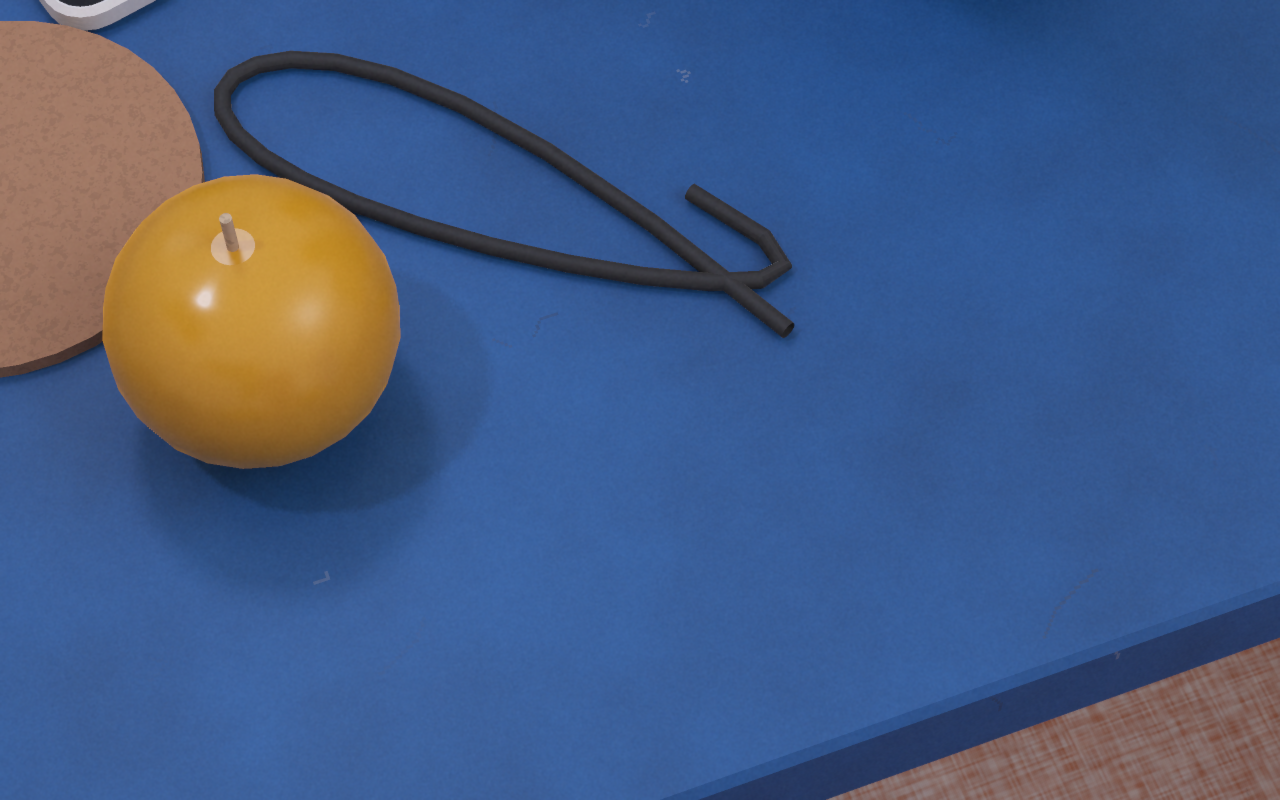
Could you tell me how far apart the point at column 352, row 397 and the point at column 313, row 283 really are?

2.6 cm

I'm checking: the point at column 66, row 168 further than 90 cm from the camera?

no

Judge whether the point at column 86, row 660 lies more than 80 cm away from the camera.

no

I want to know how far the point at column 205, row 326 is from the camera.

52.3 cm

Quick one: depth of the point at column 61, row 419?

57.5 cm

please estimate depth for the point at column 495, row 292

59.0 cm

